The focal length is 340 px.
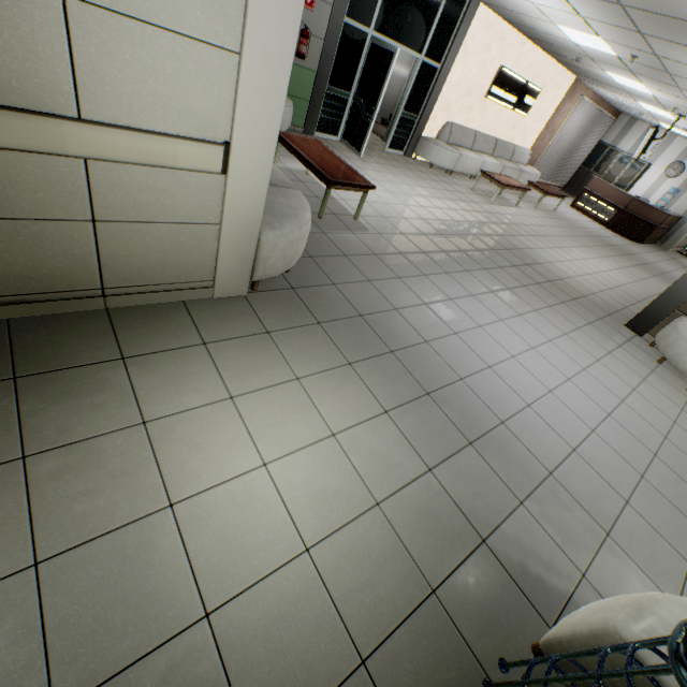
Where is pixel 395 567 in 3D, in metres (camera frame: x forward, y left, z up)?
(1.83, -0.28, -1.19)

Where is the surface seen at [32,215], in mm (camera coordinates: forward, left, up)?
(1807, 1634, 675)

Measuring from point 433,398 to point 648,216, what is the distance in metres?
14.1

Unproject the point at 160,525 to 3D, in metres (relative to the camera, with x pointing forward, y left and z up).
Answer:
(1.60, 0.85, -0.85)

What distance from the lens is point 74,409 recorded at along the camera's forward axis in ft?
6.03

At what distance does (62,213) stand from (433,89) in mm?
9386

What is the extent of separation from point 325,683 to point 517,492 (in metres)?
1.73

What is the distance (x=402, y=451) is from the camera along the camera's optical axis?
7.79 feet

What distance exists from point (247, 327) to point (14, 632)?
75.9 inches

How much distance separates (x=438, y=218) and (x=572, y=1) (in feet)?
11.2

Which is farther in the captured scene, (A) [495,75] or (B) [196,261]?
(A) [495,75]

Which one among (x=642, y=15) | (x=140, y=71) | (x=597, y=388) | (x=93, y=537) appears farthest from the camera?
(x=642, y=15)

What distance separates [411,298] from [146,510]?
316 cm

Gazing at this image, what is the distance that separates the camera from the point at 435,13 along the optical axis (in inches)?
287

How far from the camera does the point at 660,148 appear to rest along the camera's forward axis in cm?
1350

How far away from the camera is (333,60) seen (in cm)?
679

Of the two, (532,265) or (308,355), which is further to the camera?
(532,265)

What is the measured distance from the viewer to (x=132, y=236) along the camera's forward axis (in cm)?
216

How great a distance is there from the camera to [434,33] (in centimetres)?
758

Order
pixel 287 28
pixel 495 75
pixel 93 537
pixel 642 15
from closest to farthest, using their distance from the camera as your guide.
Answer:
pixel 93 537
pixel 287 28
pixel 642 15
pixel 495 75

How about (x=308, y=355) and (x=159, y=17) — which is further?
(x=308, y=355)

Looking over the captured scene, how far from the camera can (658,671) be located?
3.41 feet

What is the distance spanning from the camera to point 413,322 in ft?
11.8
